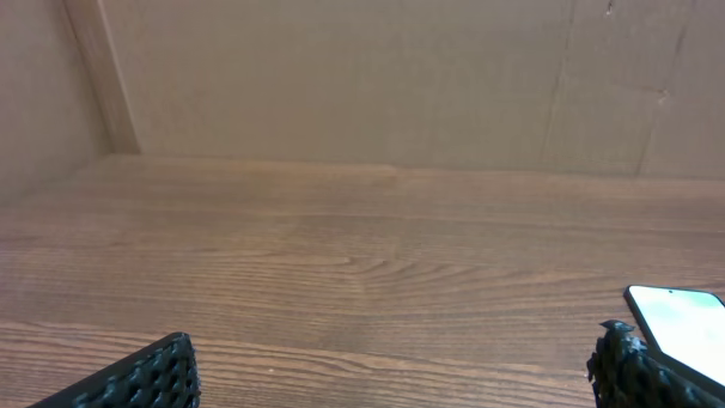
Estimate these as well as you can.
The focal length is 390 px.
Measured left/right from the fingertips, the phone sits 9.7 in right.
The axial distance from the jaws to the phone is 6.7 in.
